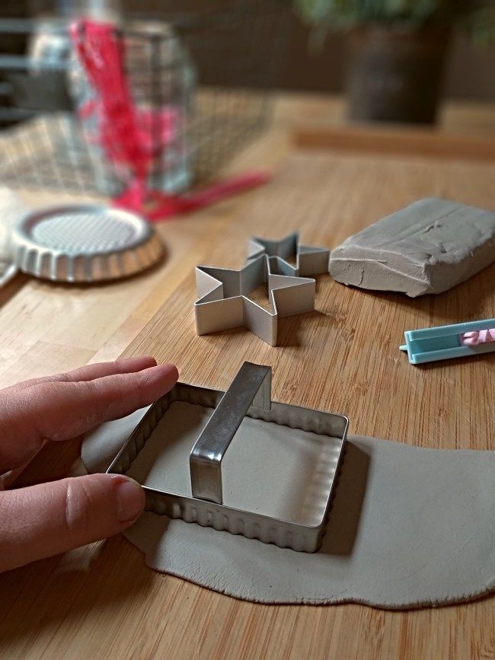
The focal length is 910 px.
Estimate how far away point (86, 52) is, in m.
0.468
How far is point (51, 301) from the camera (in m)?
0.403
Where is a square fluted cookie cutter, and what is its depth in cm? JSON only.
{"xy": [216, 447], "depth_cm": 29.0}
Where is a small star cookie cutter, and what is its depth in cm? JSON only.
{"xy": [244, 310], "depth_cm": 36.4}
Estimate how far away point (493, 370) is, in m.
0.348
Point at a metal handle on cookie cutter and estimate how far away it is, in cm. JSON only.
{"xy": [227, 428], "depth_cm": 29.6}
